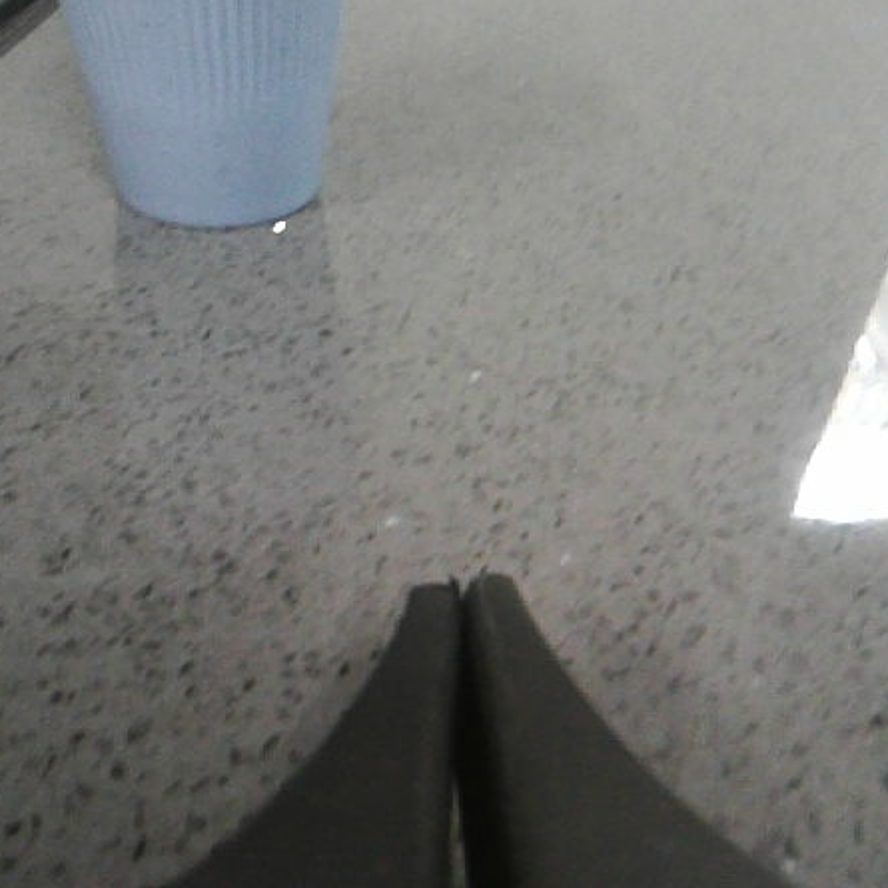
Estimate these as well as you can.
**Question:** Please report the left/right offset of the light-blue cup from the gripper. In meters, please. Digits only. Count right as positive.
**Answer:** -0.058

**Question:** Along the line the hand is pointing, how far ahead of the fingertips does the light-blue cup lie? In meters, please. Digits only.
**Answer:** 0.137

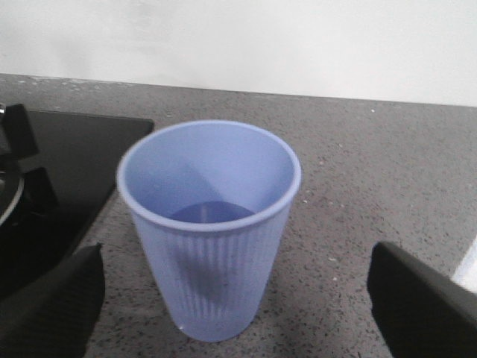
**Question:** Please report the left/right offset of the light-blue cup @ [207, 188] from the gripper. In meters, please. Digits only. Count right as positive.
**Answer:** -0.019

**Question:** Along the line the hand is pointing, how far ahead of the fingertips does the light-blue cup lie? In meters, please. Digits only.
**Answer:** 0.098

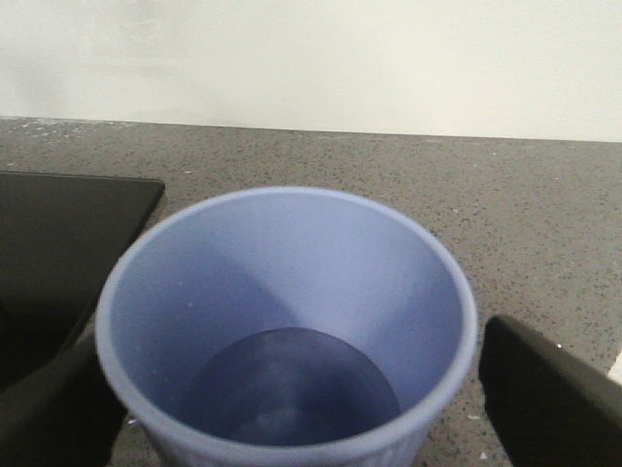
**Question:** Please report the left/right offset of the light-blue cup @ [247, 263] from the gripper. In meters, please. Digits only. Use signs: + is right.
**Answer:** -0.020

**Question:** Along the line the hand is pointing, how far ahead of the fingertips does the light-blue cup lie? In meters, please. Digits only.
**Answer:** 0.031

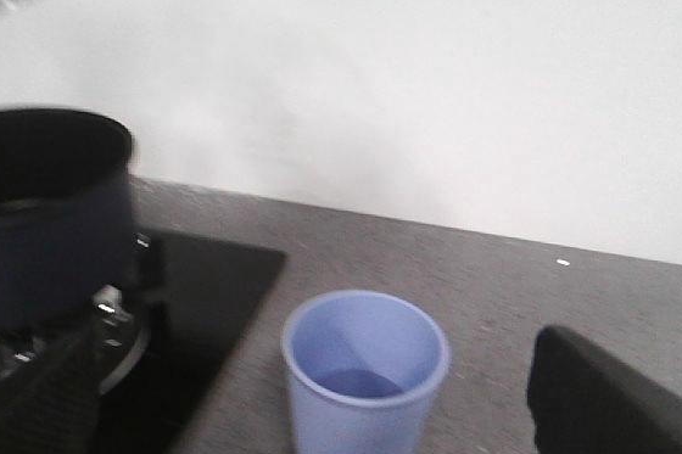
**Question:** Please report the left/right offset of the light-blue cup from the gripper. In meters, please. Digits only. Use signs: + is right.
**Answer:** 0.029

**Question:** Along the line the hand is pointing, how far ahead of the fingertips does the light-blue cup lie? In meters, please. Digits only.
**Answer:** 0.195

